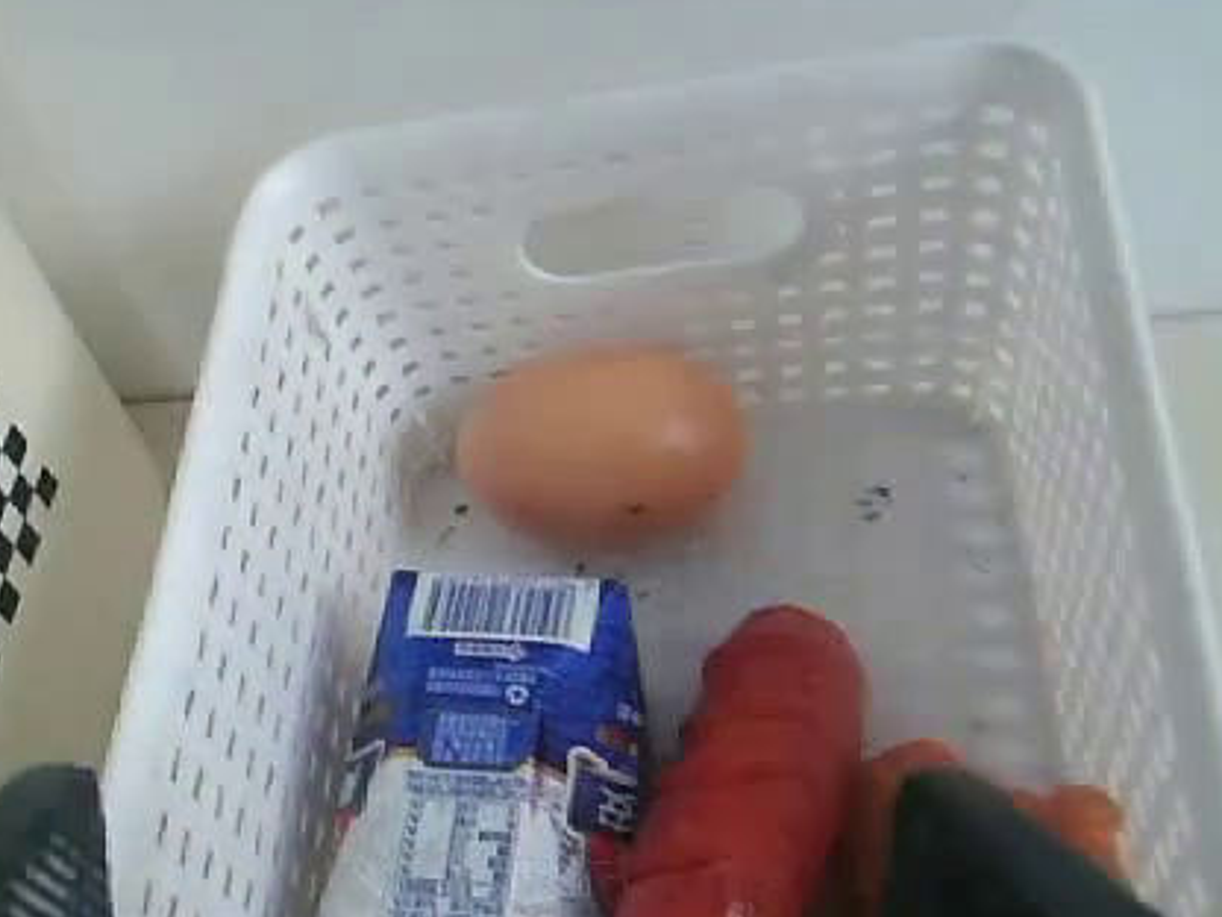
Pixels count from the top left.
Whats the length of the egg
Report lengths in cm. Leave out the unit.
5.9
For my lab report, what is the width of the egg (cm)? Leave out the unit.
3.9
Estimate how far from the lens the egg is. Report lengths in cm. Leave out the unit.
27.9
